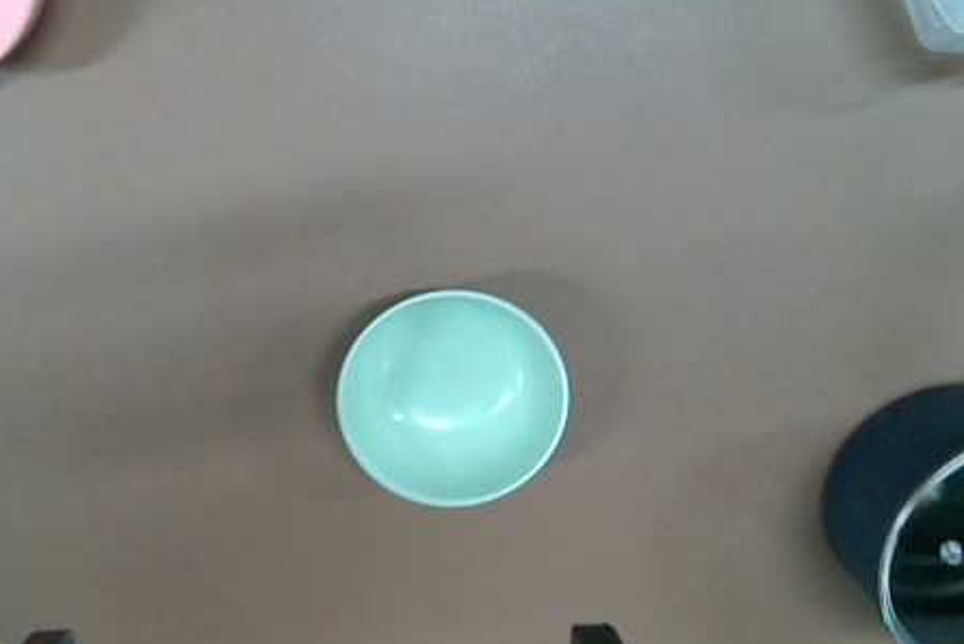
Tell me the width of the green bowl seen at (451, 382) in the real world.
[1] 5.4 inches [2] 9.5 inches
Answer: 1
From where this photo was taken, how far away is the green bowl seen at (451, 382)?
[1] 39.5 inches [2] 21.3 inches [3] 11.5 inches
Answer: 2
